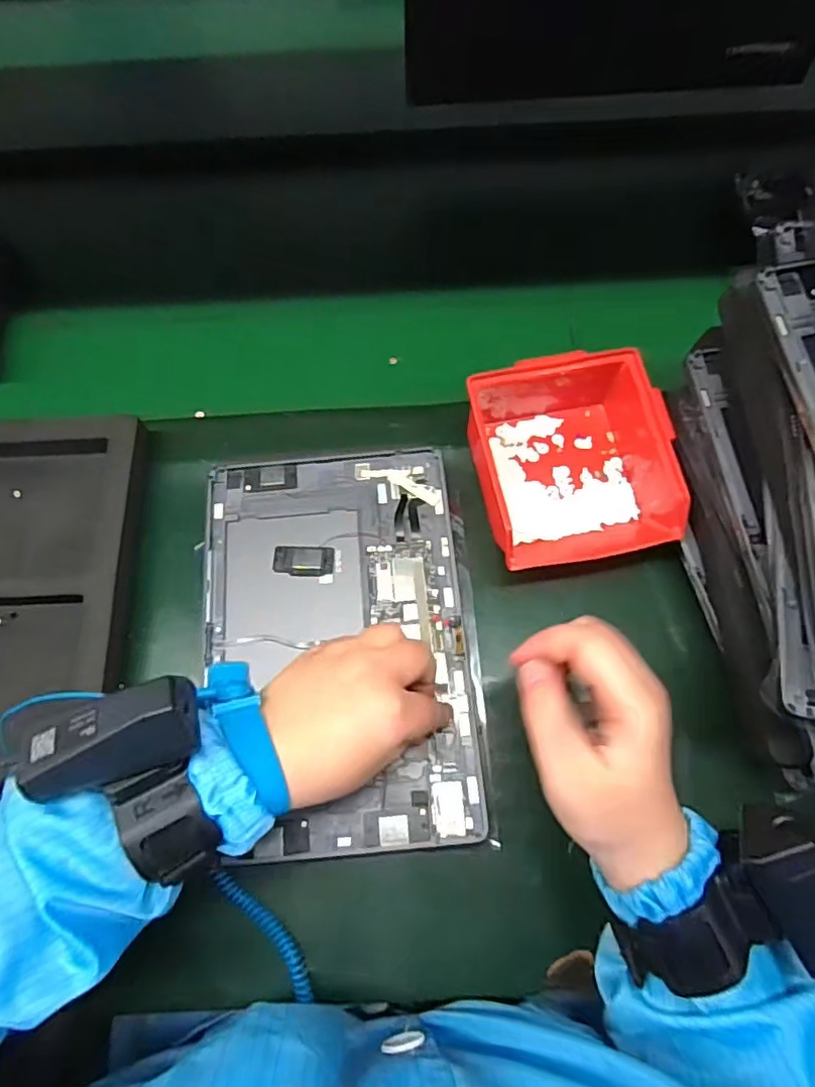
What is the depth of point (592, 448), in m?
0.379
